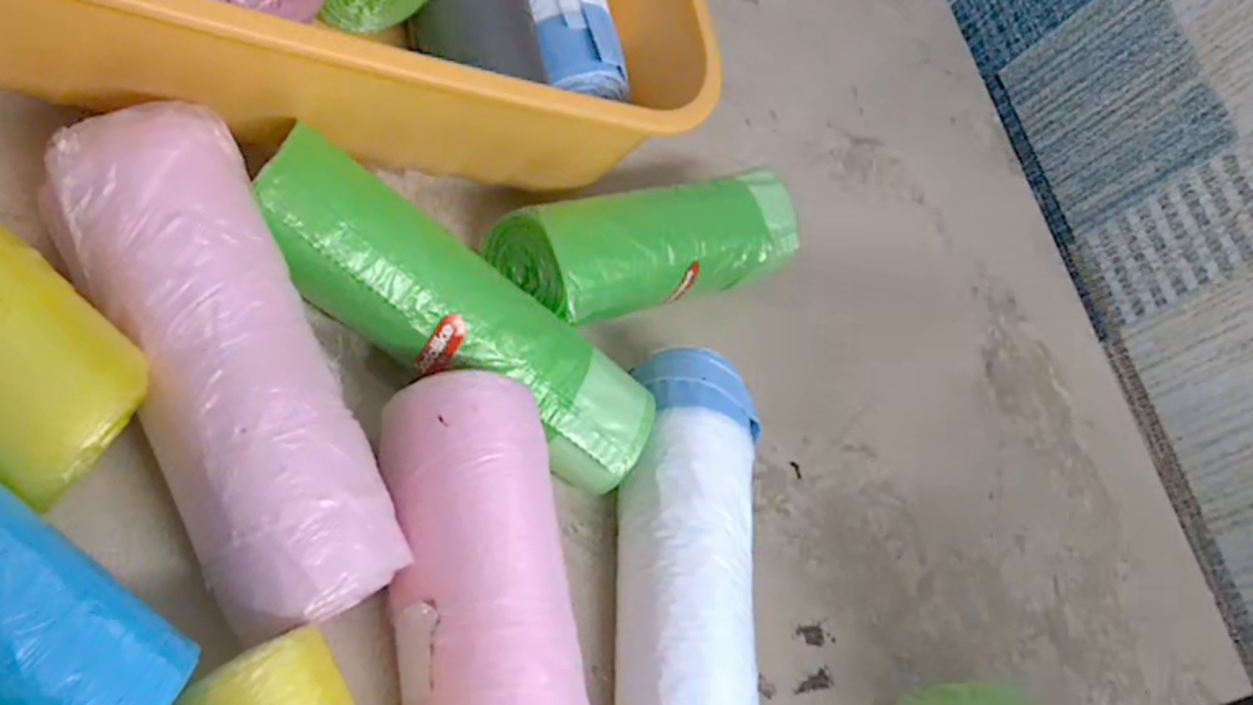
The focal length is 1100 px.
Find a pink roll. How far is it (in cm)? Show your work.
Pixel: (478, 599)
Opposite edges: (397, 641), (571, 614)
Size in the image = √((571 - 397)² + (641 - 614)²) = 176 px
Real size ≈ 4.8 cm
Distance = focal length · real size / size in the image = 1100 · 4.8 / 176 = 30.0 cm
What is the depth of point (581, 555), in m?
0.372
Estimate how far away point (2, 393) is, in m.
0.247
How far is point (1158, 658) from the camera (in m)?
0.556
